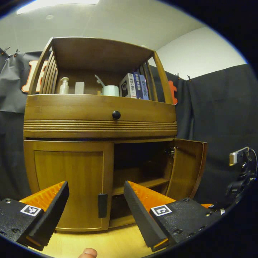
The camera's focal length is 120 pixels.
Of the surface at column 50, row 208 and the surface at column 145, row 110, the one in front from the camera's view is the surface at column 50, row 208.
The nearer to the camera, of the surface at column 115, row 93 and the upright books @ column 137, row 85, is the surface at column 115, row 93.
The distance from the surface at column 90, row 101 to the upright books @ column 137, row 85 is 40.4 cm.
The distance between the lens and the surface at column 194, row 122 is 104.6 cm.
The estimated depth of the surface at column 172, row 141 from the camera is 42.5 cm.
